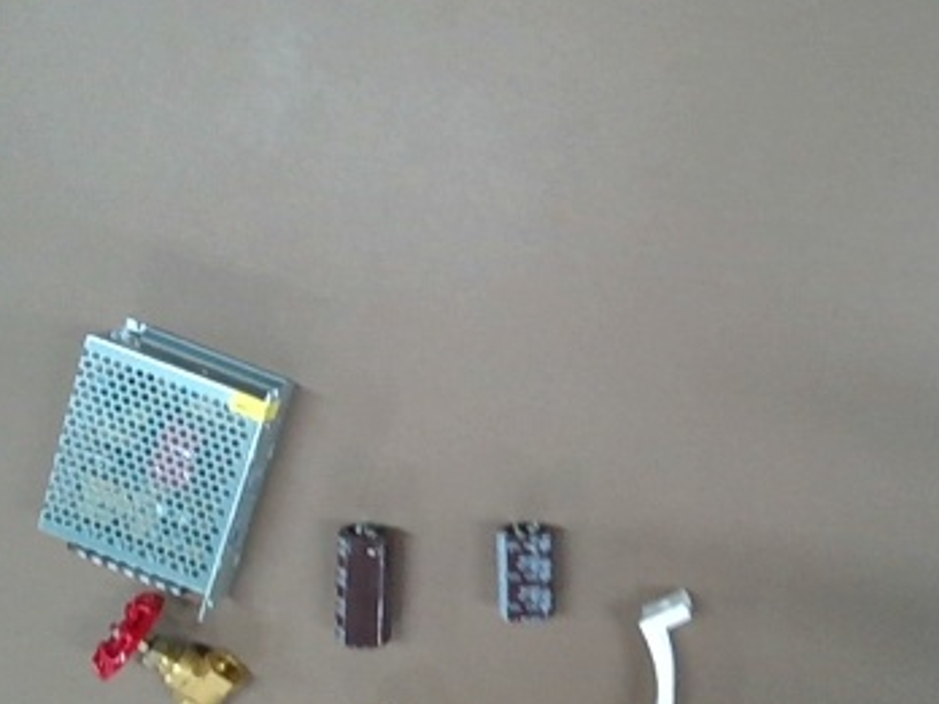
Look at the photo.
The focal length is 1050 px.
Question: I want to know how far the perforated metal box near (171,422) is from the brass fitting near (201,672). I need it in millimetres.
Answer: 143

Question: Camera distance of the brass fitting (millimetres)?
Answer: 571

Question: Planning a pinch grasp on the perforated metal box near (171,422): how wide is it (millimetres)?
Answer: 104

